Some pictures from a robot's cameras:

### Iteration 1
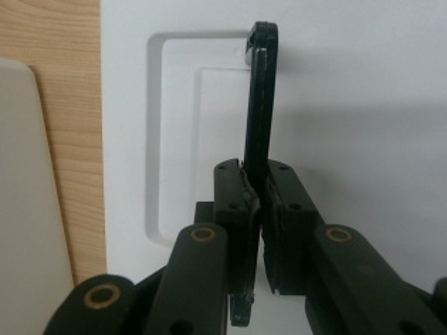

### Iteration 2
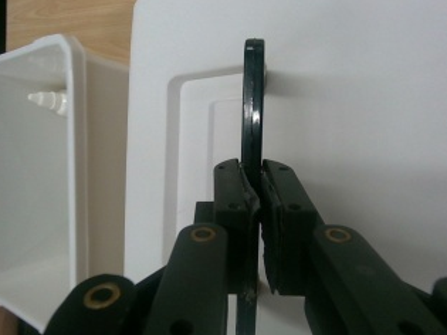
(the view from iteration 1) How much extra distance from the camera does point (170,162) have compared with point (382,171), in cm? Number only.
4.0
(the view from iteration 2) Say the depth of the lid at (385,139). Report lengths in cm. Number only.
14.7
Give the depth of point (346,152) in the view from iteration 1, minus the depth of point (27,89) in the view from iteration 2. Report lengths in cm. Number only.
-21.2
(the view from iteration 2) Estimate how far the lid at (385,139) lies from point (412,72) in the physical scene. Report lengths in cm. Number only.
3.2
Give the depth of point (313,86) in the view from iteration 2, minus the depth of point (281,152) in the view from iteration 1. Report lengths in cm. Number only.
2.4
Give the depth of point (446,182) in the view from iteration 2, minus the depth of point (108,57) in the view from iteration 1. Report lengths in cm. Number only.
-2.6
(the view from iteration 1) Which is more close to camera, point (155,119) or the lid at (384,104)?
lid at (384,104)
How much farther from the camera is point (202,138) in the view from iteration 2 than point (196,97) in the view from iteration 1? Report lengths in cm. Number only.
5.0
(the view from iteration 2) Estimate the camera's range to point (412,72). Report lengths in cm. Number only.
14.1
